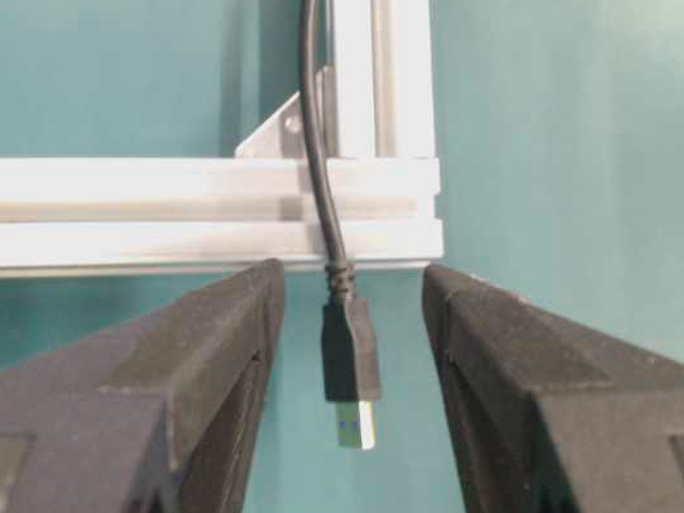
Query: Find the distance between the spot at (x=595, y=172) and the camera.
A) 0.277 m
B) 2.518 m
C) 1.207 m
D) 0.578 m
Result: A
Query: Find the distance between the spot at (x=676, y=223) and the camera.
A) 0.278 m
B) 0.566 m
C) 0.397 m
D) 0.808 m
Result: A
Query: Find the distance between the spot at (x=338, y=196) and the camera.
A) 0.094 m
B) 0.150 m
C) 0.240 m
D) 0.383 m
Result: C
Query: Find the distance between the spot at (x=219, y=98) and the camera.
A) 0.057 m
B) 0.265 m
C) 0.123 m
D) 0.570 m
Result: B
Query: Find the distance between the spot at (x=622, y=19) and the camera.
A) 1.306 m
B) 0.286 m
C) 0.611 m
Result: B
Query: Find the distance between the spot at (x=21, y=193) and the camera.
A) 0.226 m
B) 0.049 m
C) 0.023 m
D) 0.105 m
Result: A
